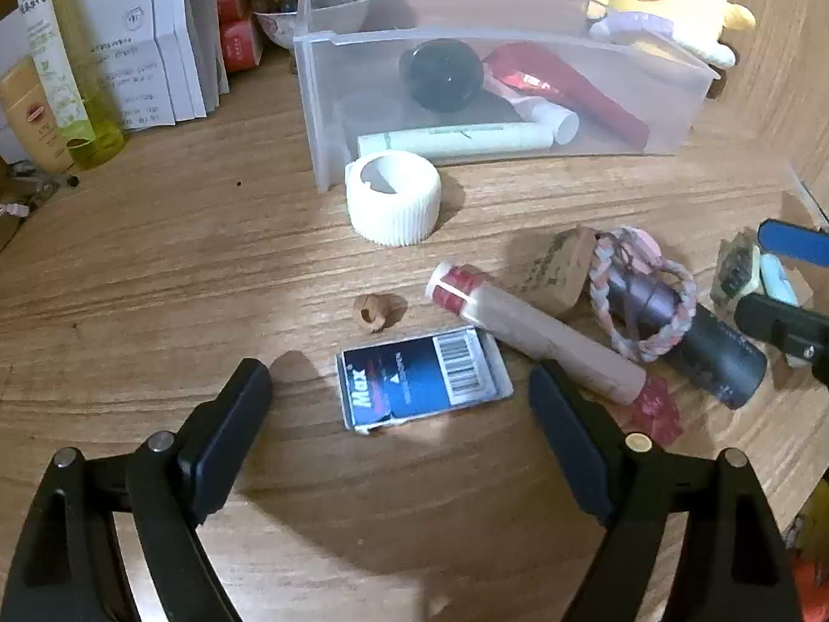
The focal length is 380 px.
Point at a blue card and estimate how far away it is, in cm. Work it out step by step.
Location: (423, 381)
Endpoints: (338, 395), (504, 362)
Apparent size = √((504 - 338)² + (395 - 362)²) = 169 px
Actual size ≈ 5.5 cm
Distance from the camera = focal length × actual size / apparent size = 380 × 5.5 / 169 = 12.4 cm
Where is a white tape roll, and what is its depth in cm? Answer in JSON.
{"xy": [393, 199], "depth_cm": 14.1}
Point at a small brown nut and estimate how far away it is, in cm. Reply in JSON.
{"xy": [371, 310], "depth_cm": 13.1}
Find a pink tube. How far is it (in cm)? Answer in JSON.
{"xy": [531, 331], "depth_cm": 11.6}
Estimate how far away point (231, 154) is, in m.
0.203
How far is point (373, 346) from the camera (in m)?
0.121
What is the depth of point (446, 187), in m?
0.183
